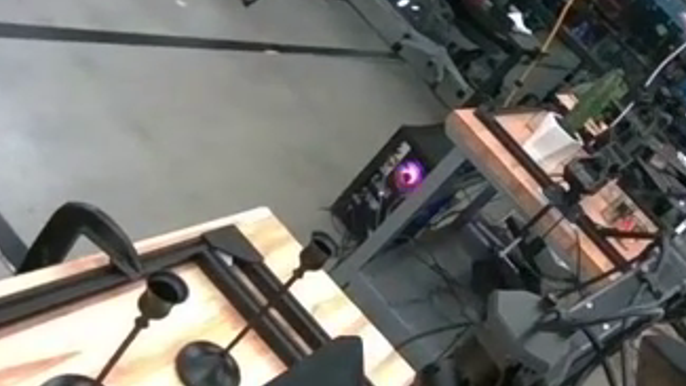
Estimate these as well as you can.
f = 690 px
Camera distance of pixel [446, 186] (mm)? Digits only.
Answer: 2238
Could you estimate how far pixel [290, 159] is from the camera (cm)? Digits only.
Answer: 312.2
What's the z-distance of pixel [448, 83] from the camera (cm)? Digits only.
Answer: 501.4
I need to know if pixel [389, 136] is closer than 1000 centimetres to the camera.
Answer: yes
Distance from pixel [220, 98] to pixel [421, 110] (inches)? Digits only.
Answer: 76.9
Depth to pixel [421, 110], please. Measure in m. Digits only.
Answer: 4.765
